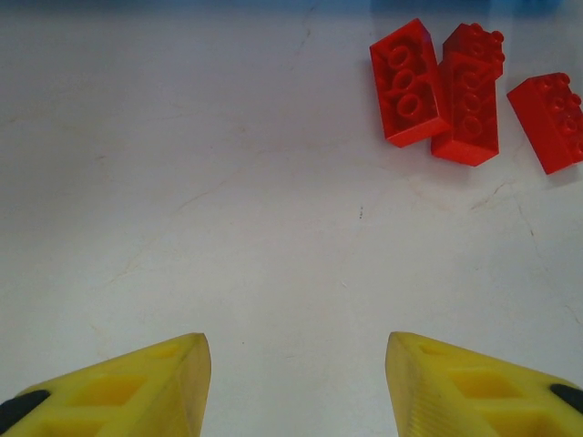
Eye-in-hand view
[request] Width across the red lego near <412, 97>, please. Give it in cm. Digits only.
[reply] 3.4
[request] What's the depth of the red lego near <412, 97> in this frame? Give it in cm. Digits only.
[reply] 19.8
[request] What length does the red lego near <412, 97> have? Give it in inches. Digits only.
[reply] 2.6
